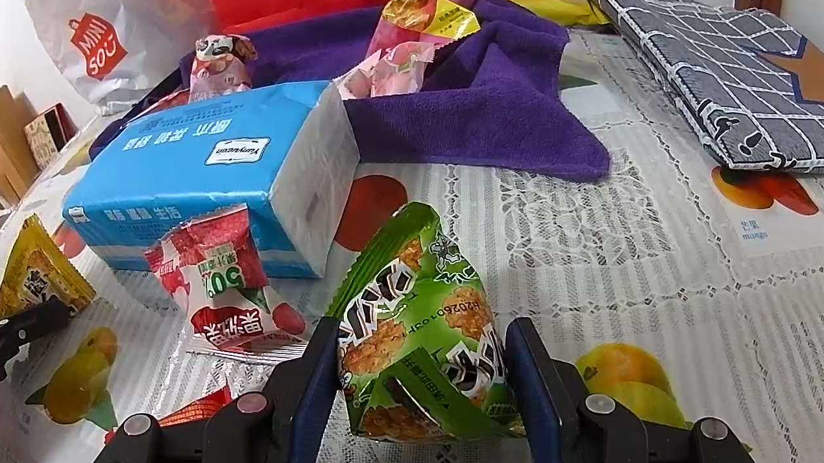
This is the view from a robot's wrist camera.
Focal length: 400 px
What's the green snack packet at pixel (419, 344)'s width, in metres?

About 0.04 metres.

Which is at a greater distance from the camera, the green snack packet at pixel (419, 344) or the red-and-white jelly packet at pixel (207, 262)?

The red-and-white jelly packet.

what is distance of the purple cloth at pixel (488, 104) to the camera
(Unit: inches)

About 8 inches.

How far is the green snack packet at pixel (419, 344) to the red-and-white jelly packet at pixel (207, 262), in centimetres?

About 8 centimetres.

